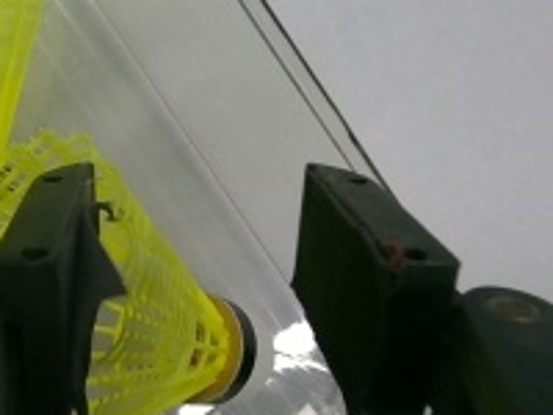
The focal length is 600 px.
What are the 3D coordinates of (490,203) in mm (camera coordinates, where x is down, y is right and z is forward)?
(-1, 65, 200)

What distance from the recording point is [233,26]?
0.571ft

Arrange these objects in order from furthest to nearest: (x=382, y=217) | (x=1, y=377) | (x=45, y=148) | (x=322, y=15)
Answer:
(x=322, y=15), (x=45, y=148), (x=382, y=217), (x=1, y=377)

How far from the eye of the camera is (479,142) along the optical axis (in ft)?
0.657

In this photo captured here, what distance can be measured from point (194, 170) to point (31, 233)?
0.087 m

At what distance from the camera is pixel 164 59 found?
0.166 m

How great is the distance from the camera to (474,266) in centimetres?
19.6

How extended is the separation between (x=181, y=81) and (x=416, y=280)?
10.6cm

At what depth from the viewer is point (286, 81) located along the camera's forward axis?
178mm

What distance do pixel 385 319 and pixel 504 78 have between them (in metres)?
0.145

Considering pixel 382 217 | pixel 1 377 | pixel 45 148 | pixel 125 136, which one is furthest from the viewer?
pixel 125 136

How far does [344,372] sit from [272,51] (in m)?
0.109

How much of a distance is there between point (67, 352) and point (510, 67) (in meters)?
0.173

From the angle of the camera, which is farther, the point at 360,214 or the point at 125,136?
the point at 125,136

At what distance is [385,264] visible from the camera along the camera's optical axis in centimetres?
8.3

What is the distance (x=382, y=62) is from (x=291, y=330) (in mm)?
84

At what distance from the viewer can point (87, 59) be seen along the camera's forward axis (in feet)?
0.521

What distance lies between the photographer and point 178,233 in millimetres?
164

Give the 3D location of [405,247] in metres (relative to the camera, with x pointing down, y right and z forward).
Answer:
(0.006, 0.017, 0.086)

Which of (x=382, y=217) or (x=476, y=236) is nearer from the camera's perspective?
(x=382, y=217)

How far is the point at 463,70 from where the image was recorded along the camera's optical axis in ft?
0.655

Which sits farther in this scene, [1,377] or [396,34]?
[396,34]

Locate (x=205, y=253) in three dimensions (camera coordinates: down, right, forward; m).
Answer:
(0.013, -0.020, 0.167)
